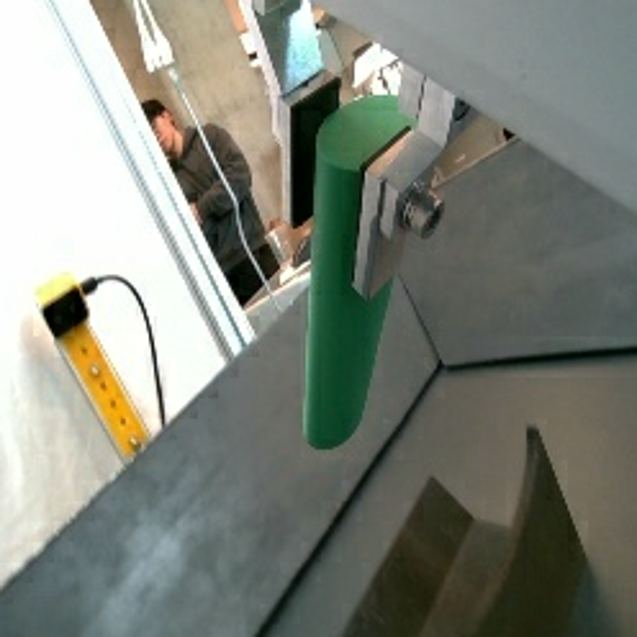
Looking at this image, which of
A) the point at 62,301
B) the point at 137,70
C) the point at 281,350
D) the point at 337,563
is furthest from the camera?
the point at 137,70

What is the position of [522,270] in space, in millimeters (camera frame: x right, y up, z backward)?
(225, 39, -444)

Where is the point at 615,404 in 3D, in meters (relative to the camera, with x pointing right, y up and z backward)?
(0.237, -0.051, -0.321)

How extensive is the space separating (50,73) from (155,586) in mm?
504

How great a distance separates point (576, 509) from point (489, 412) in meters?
0.13

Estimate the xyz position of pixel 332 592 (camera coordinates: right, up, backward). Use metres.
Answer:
(0.013, -0.182, -0.355)

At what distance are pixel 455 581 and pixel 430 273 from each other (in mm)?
347

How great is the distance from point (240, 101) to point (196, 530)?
295.0 centimetres

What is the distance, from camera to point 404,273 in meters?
0.61

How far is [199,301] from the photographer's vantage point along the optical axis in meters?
0.59

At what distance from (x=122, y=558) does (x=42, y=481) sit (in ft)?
0.53

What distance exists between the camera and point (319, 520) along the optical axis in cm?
41.2

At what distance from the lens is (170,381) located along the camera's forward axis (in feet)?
1.87

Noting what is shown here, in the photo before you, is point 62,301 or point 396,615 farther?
point 62,301

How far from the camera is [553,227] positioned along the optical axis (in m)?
0.42

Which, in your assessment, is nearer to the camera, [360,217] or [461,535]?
[360,217]

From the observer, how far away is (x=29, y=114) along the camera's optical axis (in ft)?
1.67

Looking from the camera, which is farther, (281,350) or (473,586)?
(281,350)

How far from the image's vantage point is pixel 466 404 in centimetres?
44.0

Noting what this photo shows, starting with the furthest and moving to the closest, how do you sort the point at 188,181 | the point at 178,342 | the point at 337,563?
the point at 188,181 > the point at 178,342 > the point at 337,563

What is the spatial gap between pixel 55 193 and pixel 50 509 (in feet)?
0.97

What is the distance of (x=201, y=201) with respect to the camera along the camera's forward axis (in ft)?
6.89

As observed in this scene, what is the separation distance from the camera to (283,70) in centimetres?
12.4
